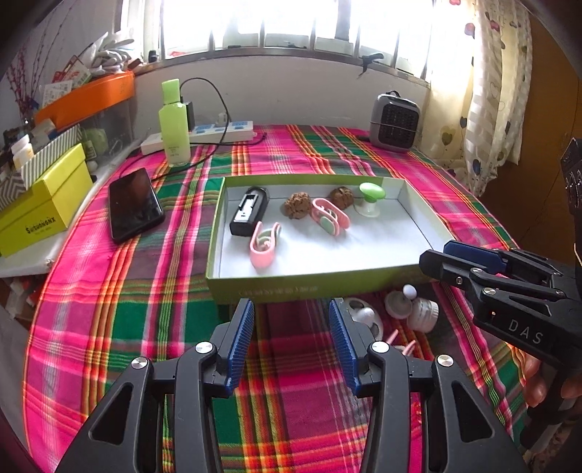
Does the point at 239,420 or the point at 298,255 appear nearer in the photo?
the point at 239,420

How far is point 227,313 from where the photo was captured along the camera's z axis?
168 millimetres

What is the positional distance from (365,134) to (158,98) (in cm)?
58.4

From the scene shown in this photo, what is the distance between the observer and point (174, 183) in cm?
29.6

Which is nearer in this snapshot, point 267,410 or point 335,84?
point 267,410

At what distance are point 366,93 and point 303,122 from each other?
227 millimetres

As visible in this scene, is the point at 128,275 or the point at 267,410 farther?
the point at 128,275

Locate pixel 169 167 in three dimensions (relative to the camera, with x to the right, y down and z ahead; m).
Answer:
(-0.215, -0.142, 0.338)

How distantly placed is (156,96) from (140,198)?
1.437ft

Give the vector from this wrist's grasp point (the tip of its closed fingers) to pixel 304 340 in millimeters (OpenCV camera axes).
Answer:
(10, 35, 26)

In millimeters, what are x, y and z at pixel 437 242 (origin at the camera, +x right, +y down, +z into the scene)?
(172, -5, 222)

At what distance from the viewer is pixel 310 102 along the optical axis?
55.7cm

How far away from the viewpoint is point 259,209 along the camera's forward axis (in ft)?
0.750

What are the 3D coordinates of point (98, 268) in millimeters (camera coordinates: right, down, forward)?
(-215, 23, 181)

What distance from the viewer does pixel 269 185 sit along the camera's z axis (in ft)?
0.848

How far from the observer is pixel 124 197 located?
250 millimetres

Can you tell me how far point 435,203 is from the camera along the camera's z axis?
1.018 ft

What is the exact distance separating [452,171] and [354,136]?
0.431m

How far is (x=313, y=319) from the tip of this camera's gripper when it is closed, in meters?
0.049

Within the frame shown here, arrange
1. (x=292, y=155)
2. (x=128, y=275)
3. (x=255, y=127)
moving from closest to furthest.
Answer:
(x=128, y=275), (x=292, y=155), (x=255, y=127)

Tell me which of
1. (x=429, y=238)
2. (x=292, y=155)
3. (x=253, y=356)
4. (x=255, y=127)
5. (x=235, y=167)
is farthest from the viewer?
(x=255, y=127)

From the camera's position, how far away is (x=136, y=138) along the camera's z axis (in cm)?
49.2

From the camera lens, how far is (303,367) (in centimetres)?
14.2

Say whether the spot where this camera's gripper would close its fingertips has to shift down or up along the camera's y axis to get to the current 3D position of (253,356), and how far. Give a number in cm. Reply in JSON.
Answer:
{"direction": "down", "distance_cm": 4.4}

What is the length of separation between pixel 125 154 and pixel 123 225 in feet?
1.118

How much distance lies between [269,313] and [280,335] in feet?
0.068

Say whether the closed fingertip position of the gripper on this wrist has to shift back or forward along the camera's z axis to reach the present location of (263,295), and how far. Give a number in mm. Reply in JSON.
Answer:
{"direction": "forward", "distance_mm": 34}
